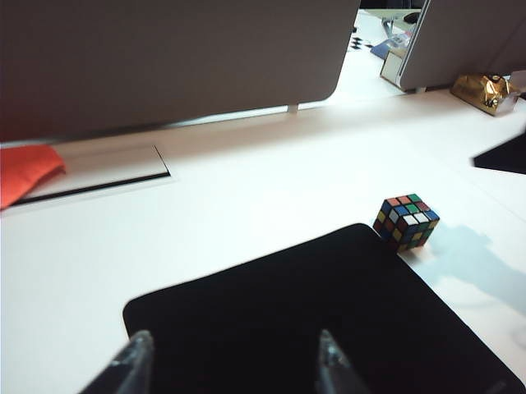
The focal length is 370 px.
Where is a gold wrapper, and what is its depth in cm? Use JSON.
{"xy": [481, 86], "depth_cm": 97.5}
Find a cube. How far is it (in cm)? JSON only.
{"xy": [405, 222], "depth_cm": 51.3}
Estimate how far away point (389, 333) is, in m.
0.44
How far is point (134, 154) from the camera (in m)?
0.64
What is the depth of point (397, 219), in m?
0.53
